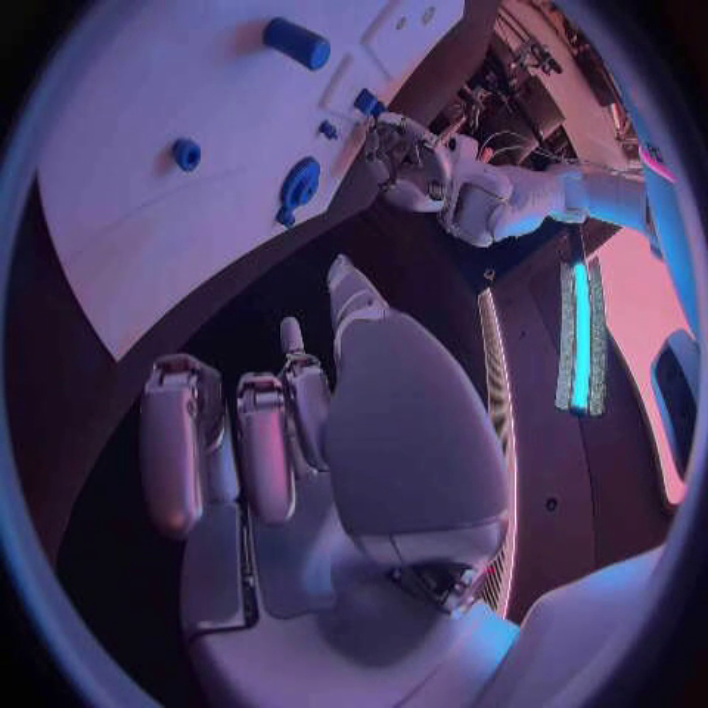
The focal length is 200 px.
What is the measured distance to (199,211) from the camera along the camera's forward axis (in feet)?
0.377

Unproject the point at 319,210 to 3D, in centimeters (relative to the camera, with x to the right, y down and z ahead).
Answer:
(-5.9, -23.0, 35.4)

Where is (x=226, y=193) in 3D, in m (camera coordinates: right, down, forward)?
(-0.104, -0.110, 0.129)

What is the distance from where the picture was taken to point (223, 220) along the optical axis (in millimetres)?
149

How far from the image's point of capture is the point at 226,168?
4.27 inches

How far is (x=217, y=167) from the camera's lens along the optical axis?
0.100 meters

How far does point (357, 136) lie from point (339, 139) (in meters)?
0.051

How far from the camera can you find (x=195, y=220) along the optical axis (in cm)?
11.7

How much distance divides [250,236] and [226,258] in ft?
0.122

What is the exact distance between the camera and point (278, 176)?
17.3 centimetres

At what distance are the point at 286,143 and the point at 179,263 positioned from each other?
13.3cm

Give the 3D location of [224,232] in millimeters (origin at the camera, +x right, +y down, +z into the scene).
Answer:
(-125, -99, 163)

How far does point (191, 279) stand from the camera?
15.9cm

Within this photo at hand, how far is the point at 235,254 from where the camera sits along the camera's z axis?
207 millimetres

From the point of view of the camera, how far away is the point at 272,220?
0.228 meters
